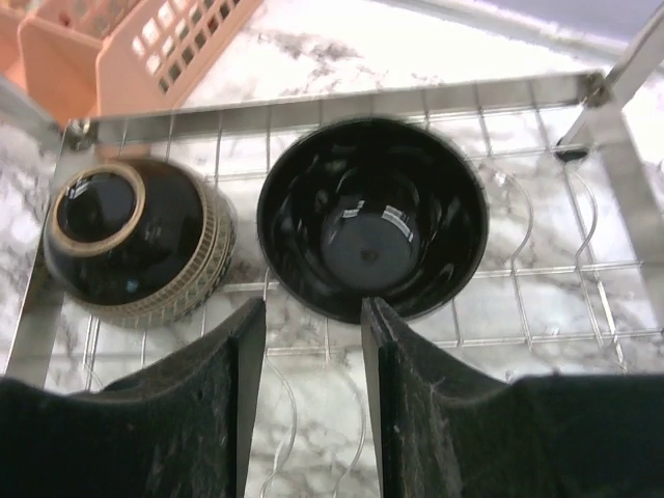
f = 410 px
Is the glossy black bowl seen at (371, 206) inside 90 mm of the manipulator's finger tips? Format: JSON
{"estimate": false}
